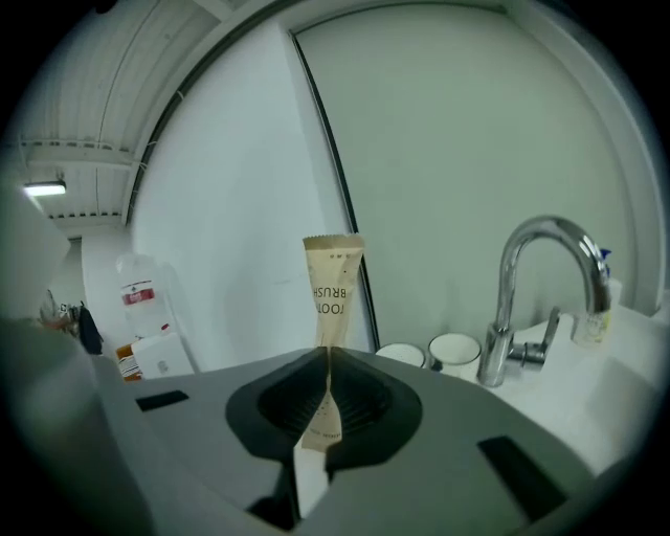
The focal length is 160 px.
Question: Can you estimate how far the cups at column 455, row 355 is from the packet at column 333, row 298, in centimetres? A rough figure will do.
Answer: I get 19 centimeters.

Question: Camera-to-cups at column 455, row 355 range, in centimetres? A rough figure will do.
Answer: That's 16 centimeters.

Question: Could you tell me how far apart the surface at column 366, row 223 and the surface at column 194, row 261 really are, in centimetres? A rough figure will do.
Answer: I'd say 61 centimeters.

